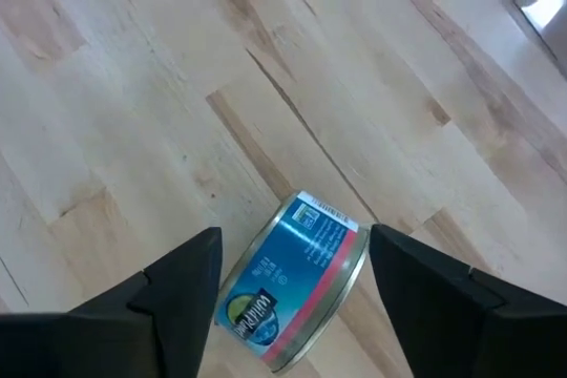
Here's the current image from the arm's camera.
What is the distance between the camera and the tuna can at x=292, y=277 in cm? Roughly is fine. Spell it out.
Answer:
Fourteen centimetres
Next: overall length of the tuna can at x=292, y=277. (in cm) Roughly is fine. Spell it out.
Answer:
Seven centimetres
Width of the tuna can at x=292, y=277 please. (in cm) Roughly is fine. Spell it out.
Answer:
Four centimetres
